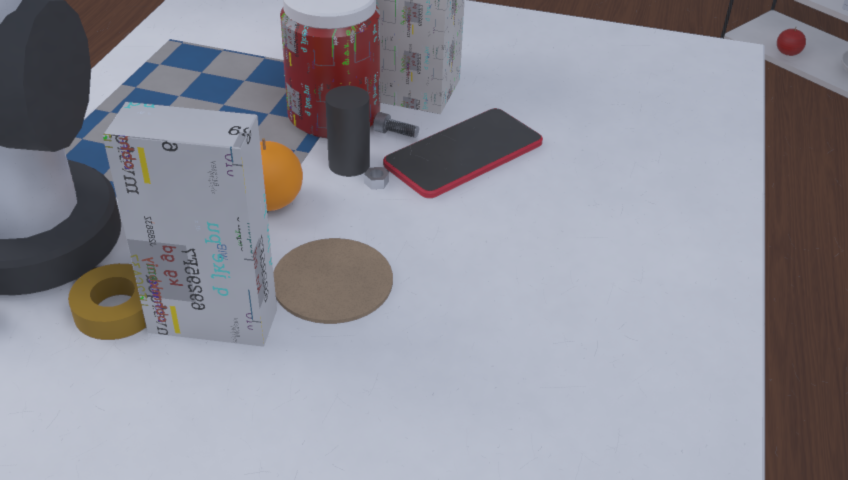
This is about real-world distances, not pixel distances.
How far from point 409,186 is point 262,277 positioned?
21.4cm

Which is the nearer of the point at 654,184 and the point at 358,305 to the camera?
the point at 358,305

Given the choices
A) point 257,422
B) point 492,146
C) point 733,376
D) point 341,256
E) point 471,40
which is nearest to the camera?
point 257,422

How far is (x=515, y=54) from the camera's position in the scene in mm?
1023

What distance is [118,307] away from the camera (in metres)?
0.689

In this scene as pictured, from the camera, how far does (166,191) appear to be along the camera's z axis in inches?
23.82

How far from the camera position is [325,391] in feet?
2.161

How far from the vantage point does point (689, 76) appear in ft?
3.275

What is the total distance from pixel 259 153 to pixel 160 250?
3.80 inches

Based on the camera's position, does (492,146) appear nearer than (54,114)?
No

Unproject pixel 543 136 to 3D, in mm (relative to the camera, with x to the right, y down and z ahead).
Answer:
(114, -99, 905)

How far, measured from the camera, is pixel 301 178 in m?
0.795

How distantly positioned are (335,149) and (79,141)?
0.804 ft

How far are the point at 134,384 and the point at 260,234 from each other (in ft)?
0.453

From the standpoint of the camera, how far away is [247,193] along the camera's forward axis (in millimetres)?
601

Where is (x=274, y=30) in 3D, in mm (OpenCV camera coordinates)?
(-165, -231, 1049)

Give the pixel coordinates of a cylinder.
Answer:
(348,130)

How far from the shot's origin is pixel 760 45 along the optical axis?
1.054m
